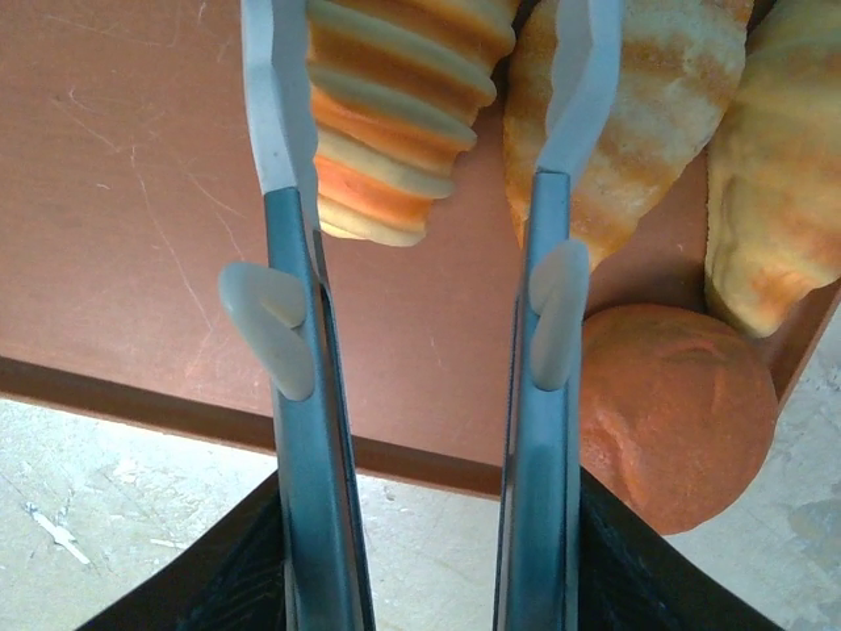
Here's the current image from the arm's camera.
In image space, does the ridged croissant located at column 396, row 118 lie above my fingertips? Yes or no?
Yes.
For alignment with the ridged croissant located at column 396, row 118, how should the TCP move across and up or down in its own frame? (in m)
It's 0.009 m left and 0.055 m up in the gripper's frame.
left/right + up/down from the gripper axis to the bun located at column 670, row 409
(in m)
In the gripper frame, pointing the fingers straight at the bun located at column 670, row 409 calls for a shift of 0.083 m right and 0.037 m down.
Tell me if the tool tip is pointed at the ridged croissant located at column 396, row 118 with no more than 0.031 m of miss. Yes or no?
No
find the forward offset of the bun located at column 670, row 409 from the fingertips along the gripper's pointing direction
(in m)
0.071 m more.
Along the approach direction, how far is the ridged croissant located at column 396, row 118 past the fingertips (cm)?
Estimated 8.2 cm.
